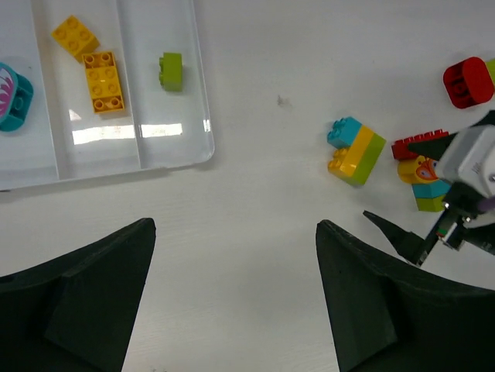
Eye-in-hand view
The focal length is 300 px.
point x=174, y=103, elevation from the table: 0.000 m
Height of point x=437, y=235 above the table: 0.153 m
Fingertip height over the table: 0.213 m
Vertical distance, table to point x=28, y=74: 0.000 m
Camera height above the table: 0.361 m
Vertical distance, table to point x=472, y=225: 0.161 m
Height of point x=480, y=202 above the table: 0.203 m
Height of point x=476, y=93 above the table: 0.032 m
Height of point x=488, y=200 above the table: 0.206 m
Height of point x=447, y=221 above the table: 0.157 m
